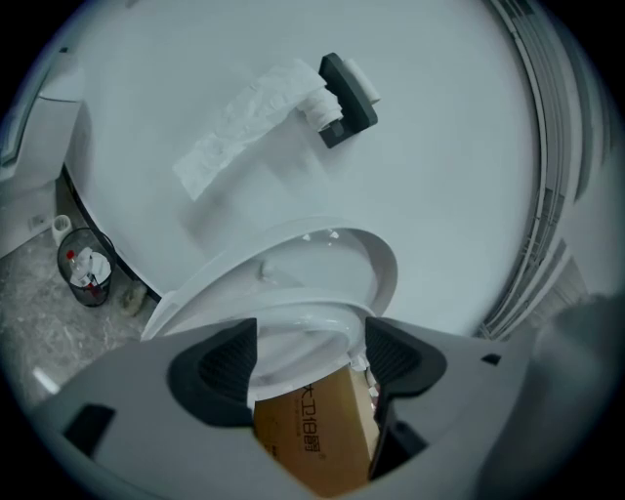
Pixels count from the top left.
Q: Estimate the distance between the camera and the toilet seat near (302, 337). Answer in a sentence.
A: The camera is 12.4 inches from the toilet seat near (302, 337).
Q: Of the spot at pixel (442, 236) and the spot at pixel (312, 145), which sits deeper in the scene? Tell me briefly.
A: The spot at pixel (442, 236), I'd say.
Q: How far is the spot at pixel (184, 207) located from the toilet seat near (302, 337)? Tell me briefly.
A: Roughly 18.9 inches.
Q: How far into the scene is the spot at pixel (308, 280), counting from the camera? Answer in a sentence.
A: It's 9.3 inches away.
